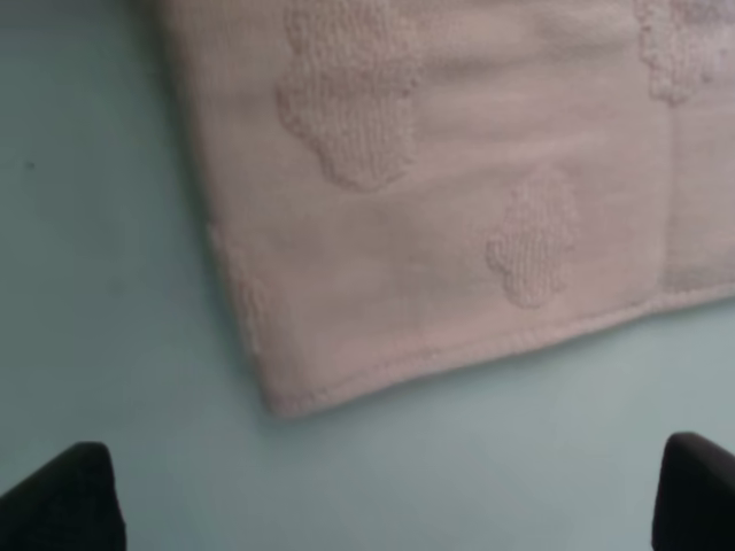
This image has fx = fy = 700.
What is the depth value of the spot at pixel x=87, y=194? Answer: Approximately 15.2 cm.
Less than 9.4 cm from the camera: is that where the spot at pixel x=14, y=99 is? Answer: No.
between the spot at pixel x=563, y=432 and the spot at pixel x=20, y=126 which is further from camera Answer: The spot at pixel x=563, y=432.
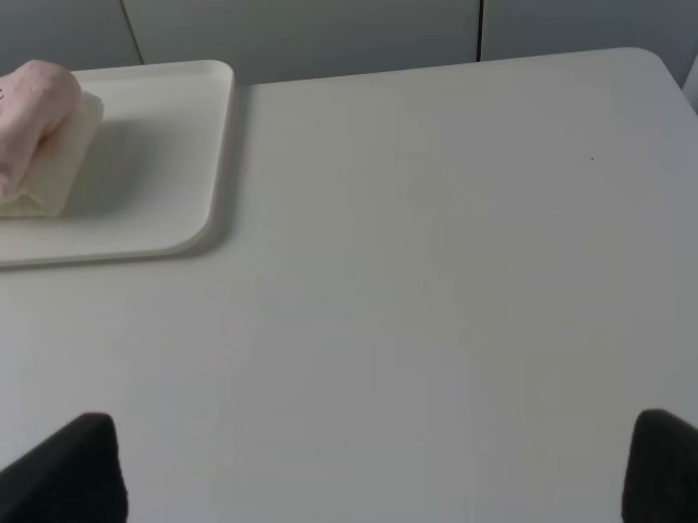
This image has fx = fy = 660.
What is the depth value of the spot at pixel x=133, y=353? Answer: Approximately 44.9 cm.
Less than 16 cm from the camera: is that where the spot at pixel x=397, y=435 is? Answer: No.
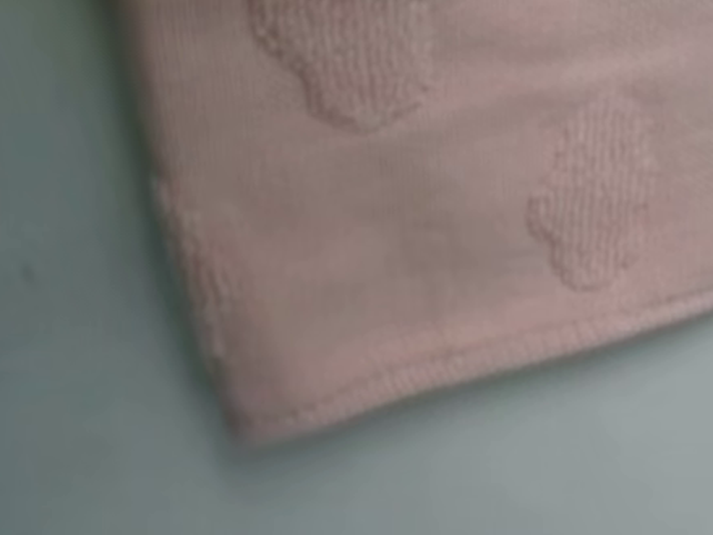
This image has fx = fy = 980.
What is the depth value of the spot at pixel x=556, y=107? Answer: Approximately 18.0 cm.
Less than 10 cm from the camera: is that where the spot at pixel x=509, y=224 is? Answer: No.
